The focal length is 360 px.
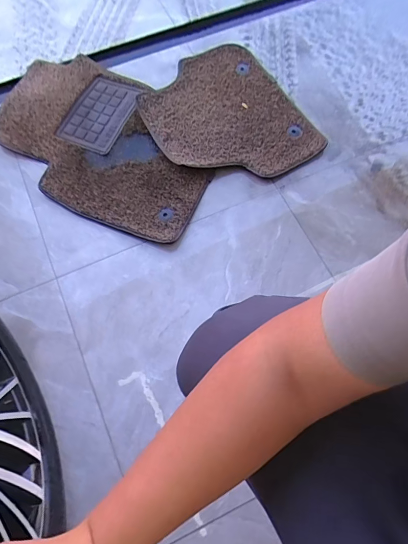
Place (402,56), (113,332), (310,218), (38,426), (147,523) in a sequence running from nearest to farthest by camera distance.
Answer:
(147,523) < (38,426) < (113,332) < (310,218) < (402,56)

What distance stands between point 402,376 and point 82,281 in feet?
2.407

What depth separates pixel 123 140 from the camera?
983 millimetres

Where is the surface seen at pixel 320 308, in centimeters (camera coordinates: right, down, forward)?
(9.4, 3.0, 29.0)

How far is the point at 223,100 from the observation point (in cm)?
102.3

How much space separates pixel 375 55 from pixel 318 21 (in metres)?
0.222

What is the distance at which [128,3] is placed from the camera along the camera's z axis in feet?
4.060

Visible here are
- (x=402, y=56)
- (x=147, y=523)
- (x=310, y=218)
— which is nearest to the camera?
(x=147, y=523)

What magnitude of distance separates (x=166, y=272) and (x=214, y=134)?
1.326 ft

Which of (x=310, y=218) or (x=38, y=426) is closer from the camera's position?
(x=38, y=426)

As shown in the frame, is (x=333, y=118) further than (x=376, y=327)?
Yes

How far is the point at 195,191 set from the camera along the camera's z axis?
92.3 centimetres

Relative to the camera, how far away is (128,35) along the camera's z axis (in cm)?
120.3

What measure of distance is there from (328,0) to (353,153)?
48.2 centimetres

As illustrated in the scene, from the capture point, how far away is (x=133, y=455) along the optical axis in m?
0.729

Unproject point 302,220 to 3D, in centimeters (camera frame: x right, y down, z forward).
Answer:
(24.2, -12.8, 89.1)

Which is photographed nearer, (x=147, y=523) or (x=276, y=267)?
(x=147, y=523)

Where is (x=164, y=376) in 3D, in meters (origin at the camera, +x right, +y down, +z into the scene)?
(-0.084, 0.224, 0.772)

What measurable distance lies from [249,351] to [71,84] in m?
1.022

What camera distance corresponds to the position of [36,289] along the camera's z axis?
0.840 m

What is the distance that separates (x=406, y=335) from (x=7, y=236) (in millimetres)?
913

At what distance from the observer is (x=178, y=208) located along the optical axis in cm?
90.1

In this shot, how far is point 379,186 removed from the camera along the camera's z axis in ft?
2.942
